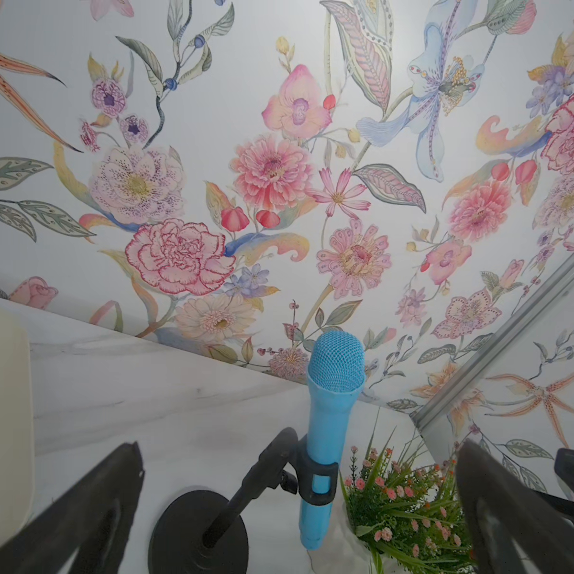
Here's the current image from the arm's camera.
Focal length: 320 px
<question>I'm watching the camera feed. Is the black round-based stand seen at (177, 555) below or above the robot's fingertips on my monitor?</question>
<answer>Below.</answer>
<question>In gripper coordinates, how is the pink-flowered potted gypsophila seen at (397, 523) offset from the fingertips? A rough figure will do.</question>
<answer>11 cm right, then 30 cm down, then 14 cm forward.</answer>
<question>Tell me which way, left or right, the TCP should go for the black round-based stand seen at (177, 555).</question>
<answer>Left.</answer>
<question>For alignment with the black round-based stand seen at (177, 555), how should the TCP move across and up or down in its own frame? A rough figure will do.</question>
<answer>13 cm left, then 30 cm down.</answer>
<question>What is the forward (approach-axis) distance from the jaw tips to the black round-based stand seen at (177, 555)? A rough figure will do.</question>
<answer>Approx. 11 cm.</answer>
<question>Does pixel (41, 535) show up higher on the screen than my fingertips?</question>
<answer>No.</answer>
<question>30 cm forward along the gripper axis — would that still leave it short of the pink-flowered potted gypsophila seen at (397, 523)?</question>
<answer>No.</answer>
